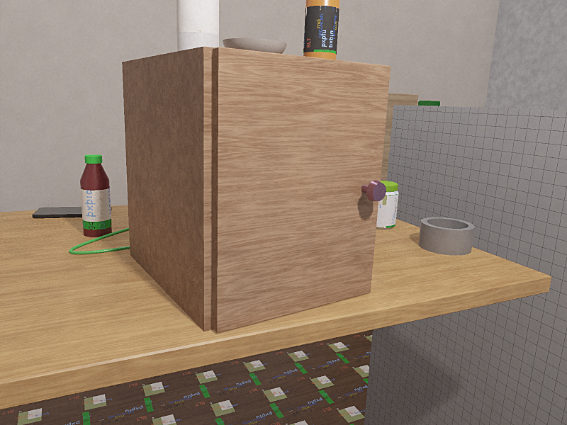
Prompt: Could you estimate how far the bottle located at x=95, y=198 is from the camera (cm)?
Response: approx. 84.2 cm

Prompt: Which has the larger distance to the camera, the surface at x=185, y=405 or the surface at x=356, y=202?
Response: the surface at x=185, y=405

Prompt: For the log: distance between the bottle located at x=95, y=198 and the surface at x=437, y=179 (cm)?
Response: approx. 89.1 cm

Prompt: camera to the surface at x=227, y=231 distance pls
Use cm.
Response: approx. 49.6 cm

Prompt: How far is the surface at x=96, y=214 from me, looking through this camera (cm)?
Response: approx. 84.9 cm

Prompt: Estimate how far from the lens the surface at x=343, y=281 is. Use cm.
Response: approx. 61.2 cm

Prompt: Please tell me the depth of the surface at x=437, y=179 as seen from the camera. Use cm.
Response: approx. 127.0 cm

Prompt: Give me the depth of the surface at x=461, y=406. Use cm.
Response: approx. 124.5 cm

